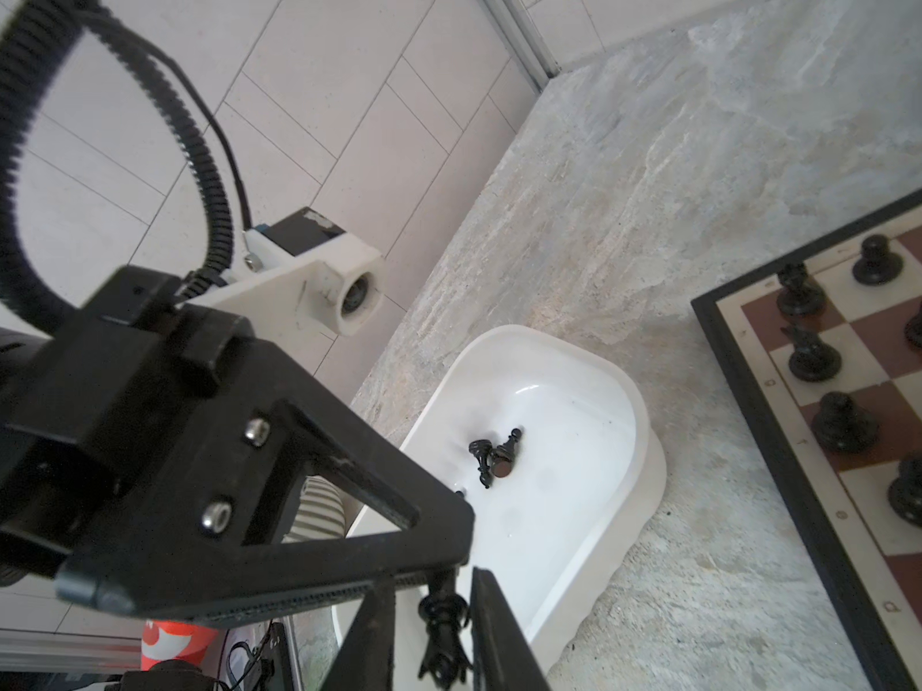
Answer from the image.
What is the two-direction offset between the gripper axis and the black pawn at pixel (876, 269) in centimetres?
Right: 21.0 centimeters, up: 4.6 centimeters.
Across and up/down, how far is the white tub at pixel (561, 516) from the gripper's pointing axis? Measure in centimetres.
Right: 9.0 centimeters, down: 11.2 centimeters.
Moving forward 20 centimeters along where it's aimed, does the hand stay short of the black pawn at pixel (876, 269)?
No.
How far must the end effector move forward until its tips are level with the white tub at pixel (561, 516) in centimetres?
13.0 centimeters.
